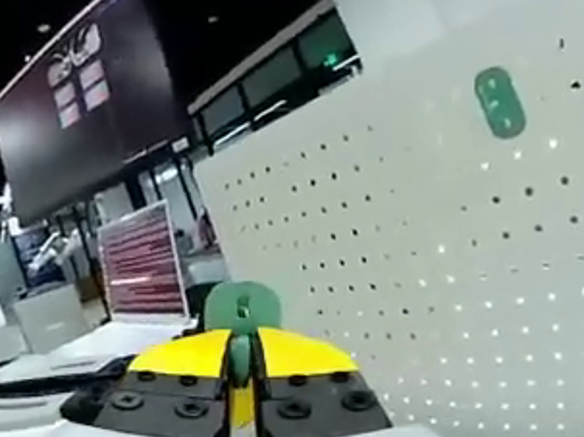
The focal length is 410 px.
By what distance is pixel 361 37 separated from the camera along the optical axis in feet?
8.85

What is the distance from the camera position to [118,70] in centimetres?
63.7

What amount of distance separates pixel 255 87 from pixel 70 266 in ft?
9.73

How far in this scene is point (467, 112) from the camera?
0.798ft

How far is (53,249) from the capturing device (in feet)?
13.15

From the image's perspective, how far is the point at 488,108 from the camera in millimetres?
232

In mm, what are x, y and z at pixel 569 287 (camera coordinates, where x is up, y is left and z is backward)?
(-56, -187, -227)

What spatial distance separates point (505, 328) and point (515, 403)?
0.08 m

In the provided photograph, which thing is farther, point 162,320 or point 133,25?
point 162,320

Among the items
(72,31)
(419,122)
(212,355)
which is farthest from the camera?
(72,31)

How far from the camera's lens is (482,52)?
22.0cm

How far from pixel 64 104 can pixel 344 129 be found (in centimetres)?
65.8

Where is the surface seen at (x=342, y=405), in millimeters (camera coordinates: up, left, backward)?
(-37, -11, -75)

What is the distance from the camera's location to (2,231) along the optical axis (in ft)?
13.96

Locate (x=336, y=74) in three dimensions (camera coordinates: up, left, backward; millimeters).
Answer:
(1322, -435, -3612)

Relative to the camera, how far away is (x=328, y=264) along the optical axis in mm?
381

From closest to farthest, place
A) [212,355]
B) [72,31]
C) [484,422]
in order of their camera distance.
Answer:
1. [212,355]
2. [484,422]
3. [72,31]

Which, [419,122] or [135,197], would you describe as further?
[135,197]

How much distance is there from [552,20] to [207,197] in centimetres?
41.6

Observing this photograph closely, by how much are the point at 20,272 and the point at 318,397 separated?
5.50 metres

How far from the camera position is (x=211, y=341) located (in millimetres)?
105

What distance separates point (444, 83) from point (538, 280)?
5.88 inches

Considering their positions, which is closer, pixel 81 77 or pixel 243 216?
pixel 243 216
